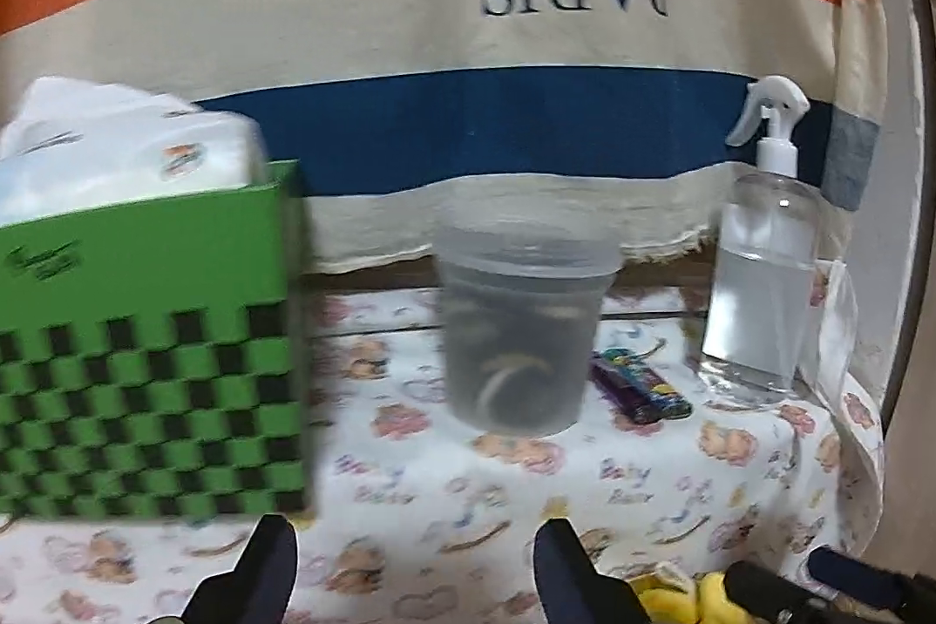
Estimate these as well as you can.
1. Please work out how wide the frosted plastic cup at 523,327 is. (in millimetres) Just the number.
83
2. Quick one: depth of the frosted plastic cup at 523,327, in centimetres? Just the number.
24.5
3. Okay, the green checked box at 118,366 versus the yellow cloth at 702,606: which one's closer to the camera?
green checked box
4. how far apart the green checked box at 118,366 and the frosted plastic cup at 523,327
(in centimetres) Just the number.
17.5
